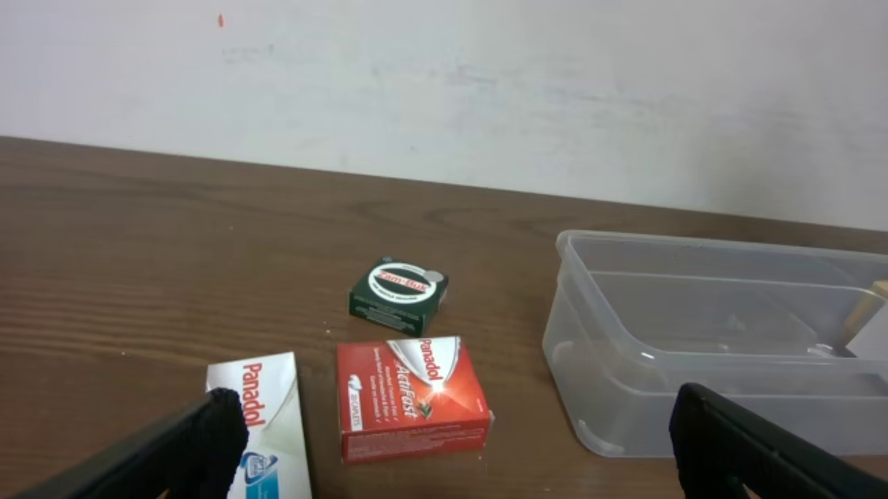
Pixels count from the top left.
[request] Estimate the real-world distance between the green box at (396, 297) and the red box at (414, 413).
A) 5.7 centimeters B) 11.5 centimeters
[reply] B
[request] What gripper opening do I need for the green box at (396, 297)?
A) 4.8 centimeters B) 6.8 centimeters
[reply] B
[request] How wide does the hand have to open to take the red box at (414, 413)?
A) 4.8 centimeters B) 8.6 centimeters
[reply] B
